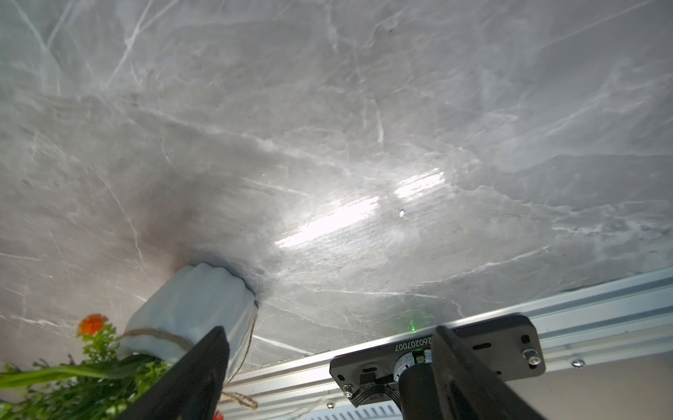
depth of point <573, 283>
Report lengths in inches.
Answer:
The camera is 7.4 inches from point <573, 283>.
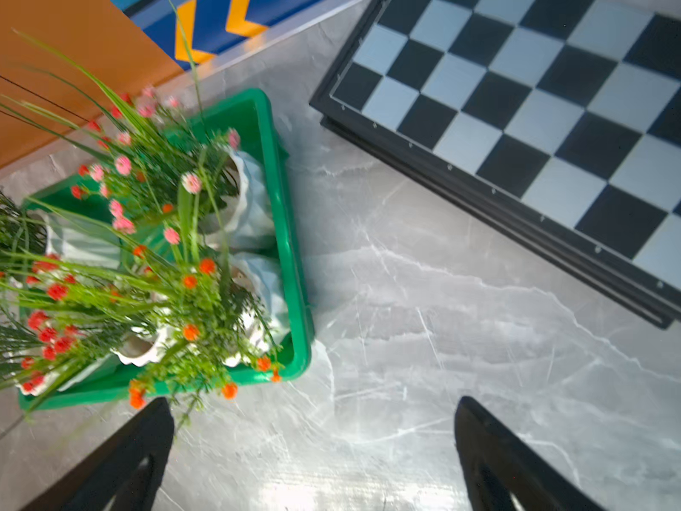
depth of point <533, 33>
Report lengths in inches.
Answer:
The camera is 9.0 inches from point <533, 33>.
